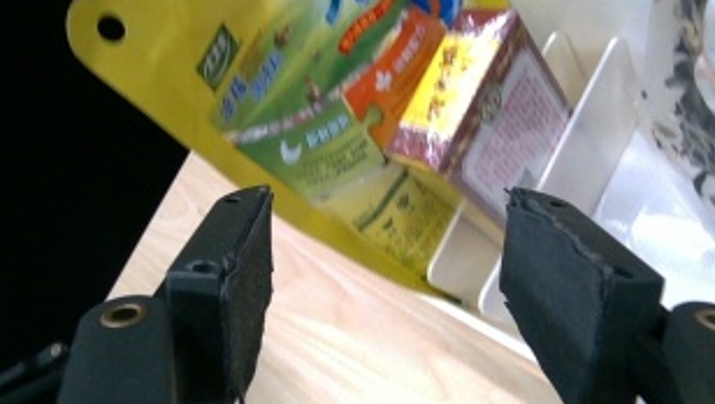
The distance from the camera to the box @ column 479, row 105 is 17 cm.
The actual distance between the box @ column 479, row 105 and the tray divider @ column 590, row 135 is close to 8 cm.
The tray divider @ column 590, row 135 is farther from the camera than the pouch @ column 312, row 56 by 7 cm.
